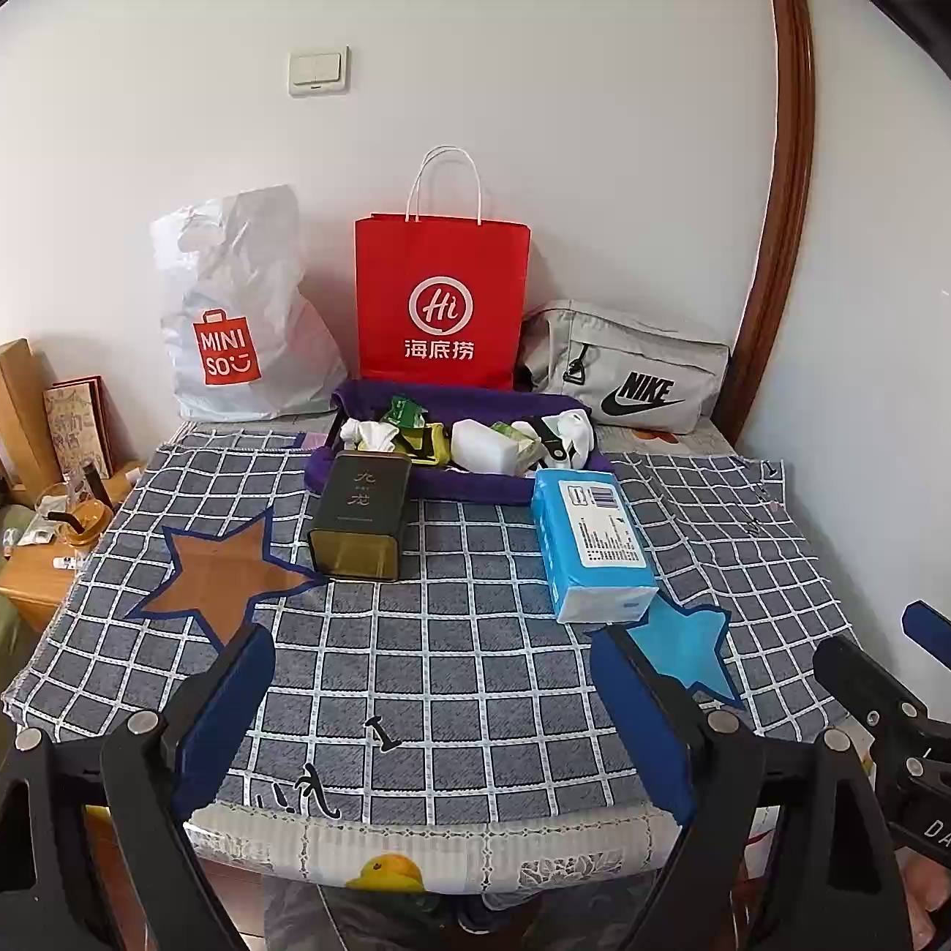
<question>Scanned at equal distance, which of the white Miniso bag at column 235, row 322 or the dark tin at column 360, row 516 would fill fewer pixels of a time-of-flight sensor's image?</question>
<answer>The dark tin</answer>
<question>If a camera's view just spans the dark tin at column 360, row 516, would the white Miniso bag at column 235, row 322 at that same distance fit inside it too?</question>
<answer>No</answer>
